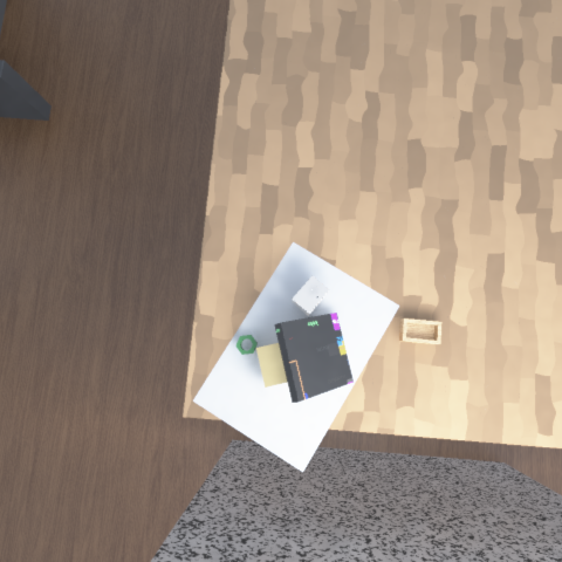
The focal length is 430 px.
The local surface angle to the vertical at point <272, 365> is 90°.
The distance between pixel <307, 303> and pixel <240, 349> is 0.17 metres.
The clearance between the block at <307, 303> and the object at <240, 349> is 0.11 metres.
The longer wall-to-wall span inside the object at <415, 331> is 0.06 metres.
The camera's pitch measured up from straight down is 9°.
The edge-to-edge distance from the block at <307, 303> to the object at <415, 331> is 0.16 metres.
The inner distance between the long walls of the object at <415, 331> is 0.03 metres.
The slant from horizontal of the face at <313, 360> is 42°.
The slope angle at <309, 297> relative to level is 3°.
